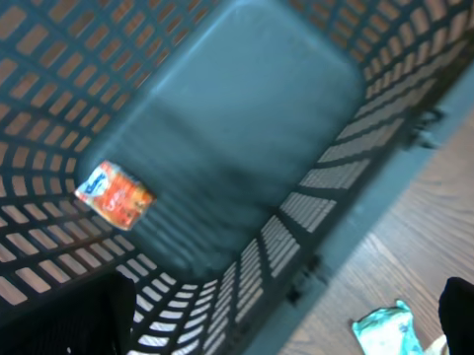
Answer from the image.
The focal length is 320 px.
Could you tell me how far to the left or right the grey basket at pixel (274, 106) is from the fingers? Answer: Left 0.014 meters
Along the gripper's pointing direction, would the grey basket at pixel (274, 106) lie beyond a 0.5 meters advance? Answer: No
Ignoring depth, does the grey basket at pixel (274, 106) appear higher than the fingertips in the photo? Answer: Yes
